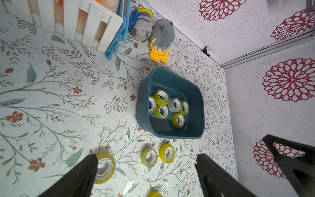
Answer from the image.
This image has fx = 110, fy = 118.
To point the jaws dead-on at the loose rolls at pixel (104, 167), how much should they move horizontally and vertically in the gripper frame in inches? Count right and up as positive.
[-3.7, -5.4]
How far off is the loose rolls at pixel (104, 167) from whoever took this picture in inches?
9.0
